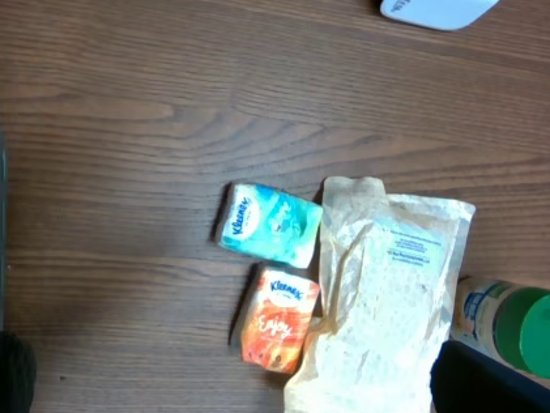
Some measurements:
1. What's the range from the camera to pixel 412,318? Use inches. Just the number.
14.2
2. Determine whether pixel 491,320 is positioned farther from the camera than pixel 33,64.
Yes.
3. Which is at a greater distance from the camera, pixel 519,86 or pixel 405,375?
pixel 519,86
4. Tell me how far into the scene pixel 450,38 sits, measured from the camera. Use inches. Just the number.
16.3
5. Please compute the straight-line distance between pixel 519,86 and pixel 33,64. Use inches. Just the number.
17.3
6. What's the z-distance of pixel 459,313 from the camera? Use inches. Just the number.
15.8
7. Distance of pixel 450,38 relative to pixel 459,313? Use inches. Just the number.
10.0
